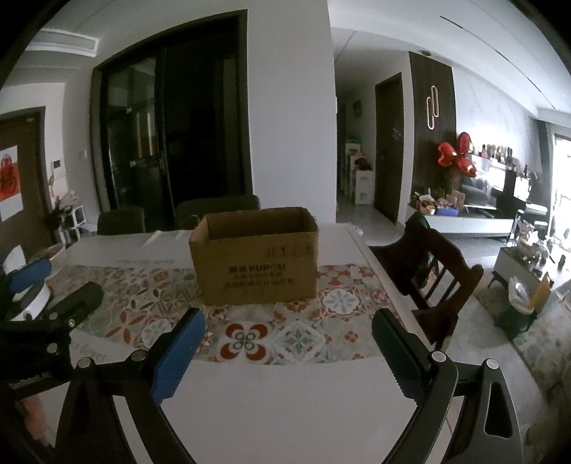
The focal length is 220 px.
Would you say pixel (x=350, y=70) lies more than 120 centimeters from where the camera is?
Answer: yep
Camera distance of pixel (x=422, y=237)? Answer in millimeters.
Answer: 609 millimeters or so.
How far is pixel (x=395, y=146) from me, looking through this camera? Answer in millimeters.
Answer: I'd say 2519 millimeters.
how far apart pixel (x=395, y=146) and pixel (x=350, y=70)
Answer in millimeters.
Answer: Around 1499 millimeters, point to point.
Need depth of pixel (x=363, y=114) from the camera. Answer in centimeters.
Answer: That's 334.8 centimeters.
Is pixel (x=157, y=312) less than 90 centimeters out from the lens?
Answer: yep
